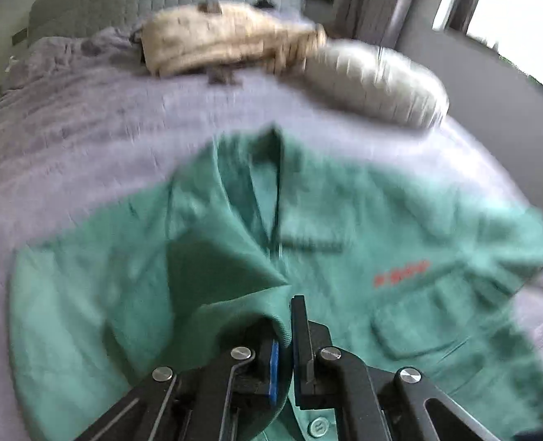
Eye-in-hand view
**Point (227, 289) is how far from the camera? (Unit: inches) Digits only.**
6.7

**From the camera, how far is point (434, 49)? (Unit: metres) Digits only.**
0.970

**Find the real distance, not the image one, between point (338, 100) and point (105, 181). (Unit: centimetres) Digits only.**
45.9

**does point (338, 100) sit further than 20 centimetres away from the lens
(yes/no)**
Yes

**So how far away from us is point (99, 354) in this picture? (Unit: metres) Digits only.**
0.149

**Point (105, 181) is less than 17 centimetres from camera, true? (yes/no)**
No

